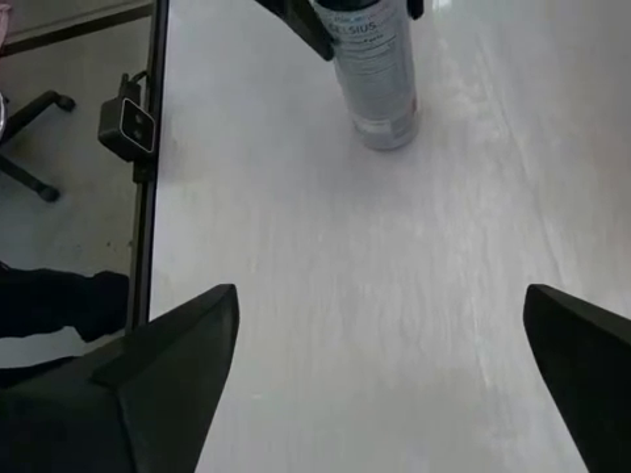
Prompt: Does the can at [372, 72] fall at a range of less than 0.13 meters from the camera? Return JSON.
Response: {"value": false}

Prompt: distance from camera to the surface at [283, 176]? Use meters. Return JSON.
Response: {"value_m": 0.404}

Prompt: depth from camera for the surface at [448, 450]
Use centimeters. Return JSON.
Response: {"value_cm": 29.2}

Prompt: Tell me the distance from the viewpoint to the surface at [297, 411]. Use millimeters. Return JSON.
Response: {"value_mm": 330}

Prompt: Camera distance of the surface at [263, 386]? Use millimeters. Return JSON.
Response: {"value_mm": 344}

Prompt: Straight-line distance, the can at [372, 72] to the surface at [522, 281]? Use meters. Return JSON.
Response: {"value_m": 0.188}

